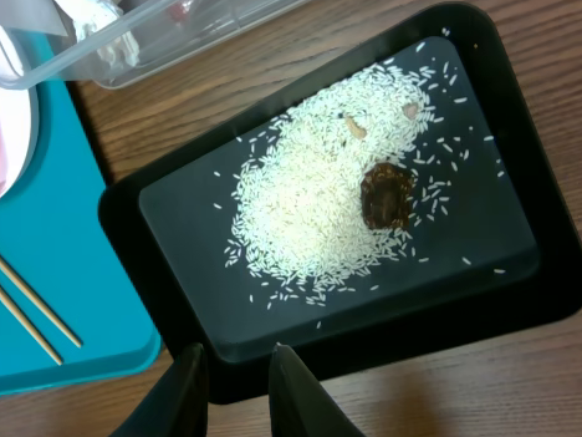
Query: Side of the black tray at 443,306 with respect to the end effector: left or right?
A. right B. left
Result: A
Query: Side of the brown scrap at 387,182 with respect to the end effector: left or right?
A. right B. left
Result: A
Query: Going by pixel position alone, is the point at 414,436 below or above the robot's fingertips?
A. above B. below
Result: B
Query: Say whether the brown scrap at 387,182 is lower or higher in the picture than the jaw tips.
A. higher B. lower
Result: A
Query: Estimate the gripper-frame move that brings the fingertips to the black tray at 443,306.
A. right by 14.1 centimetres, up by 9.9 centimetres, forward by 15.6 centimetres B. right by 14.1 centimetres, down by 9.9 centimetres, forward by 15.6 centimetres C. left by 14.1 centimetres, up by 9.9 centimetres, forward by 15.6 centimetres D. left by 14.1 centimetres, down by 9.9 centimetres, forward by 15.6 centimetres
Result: B
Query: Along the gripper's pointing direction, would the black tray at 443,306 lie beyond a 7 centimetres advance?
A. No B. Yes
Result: B
